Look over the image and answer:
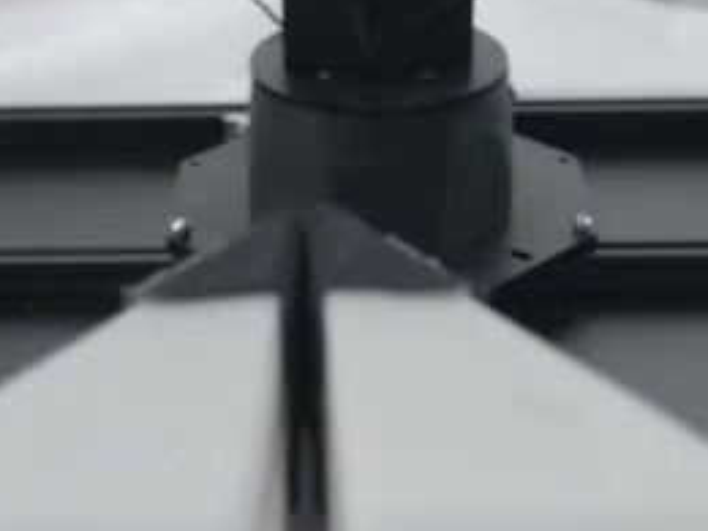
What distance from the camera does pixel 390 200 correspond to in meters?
0.676

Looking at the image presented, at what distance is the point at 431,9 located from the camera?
2.157ft

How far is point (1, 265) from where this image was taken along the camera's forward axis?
80.1 cm

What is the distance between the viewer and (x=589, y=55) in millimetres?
1134

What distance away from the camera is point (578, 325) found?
31.18 inches

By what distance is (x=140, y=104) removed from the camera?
3.445 feet

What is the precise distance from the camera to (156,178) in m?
0.938

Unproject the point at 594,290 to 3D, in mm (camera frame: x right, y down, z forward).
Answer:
(111, 11, 806)

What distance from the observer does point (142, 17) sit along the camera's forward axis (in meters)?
1.205

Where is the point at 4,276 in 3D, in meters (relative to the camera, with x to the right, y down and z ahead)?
(-0.163, 0.005, 0.803)

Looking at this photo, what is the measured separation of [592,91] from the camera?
1.081 m
